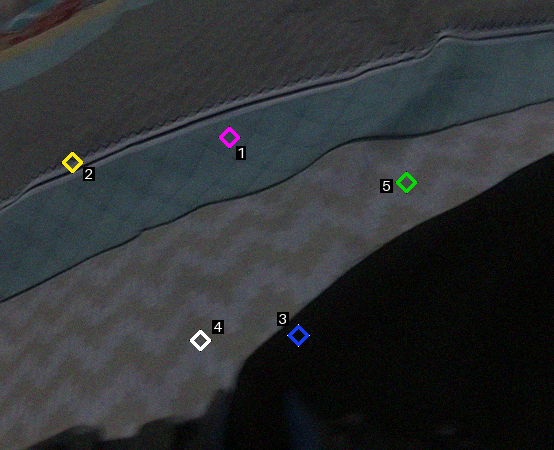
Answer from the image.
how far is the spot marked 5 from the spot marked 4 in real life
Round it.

Between the spot marked 4 and the spot marked 5, the distance is 0.14 meters.

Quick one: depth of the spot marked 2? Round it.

The spot marked 2 has a depth from the camera of 0.33 meters.

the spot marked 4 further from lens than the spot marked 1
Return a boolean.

False

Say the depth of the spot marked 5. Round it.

The image puts the spot marked 5 at a depth of 0.24 meters.

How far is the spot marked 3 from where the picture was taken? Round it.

From the viewpoint of this photo, the spot marked 3 is 0.15 meters away.

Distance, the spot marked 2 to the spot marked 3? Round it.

Straight-line distance, the spot marked 2 to the spot marked 3: 0.27 meters.

